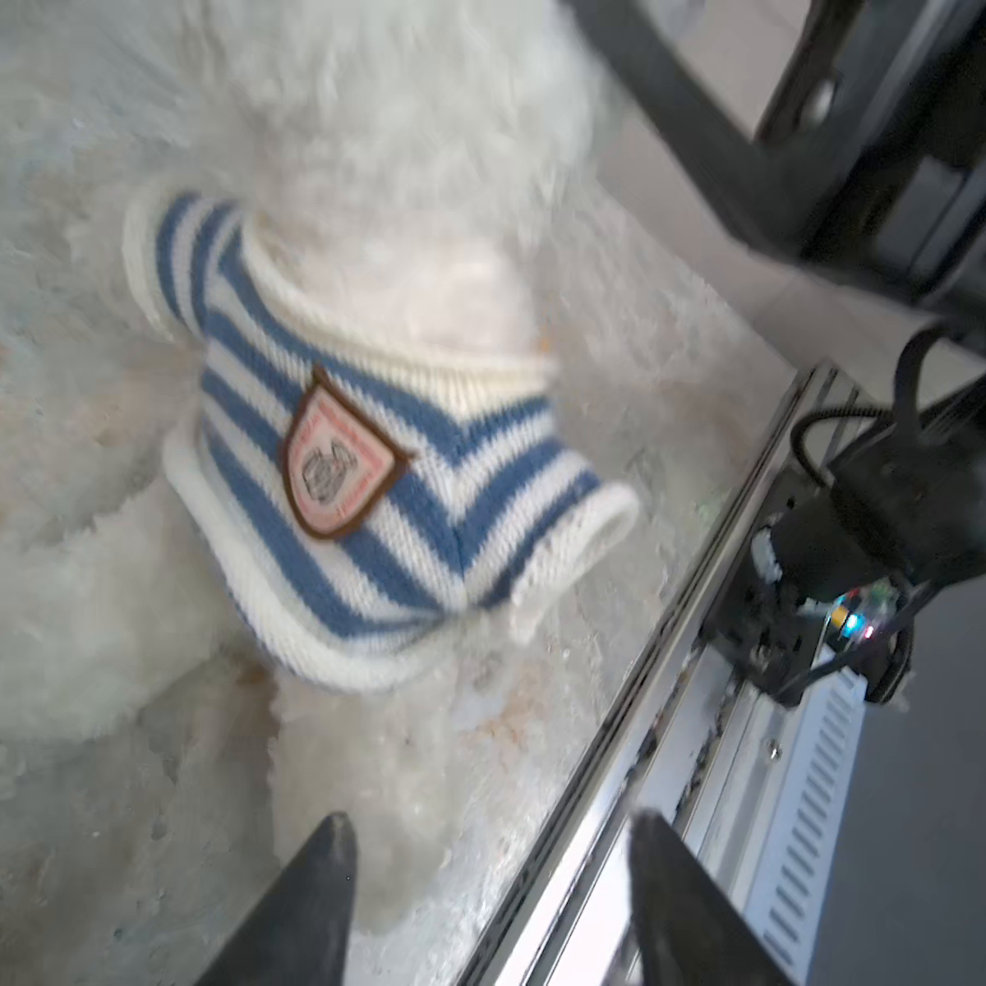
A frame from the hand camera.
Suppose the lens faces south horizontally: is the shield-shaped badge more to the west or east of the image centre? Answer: east
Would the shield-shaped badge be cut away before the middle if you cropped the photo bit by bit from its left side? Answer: yes
